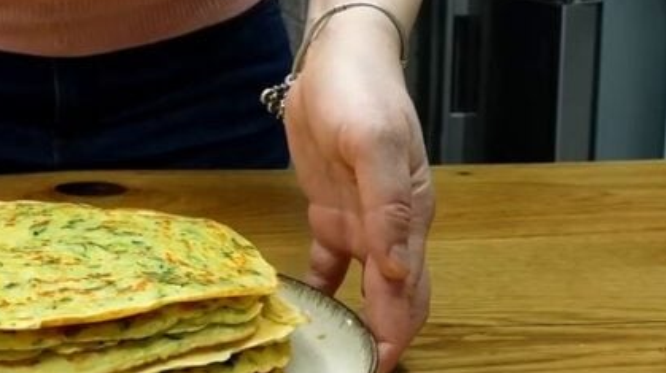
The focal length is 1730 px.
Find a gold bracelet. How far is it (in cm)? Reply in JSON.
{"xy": [304, 46], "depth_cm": 82.9}
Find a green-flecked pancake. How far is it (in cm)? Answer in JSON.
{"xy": [88, 361], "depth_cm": 62.8}
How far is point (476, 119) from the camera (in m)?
2.407
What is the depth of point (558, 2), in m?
2.032
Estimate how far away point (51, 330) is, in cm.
63.0
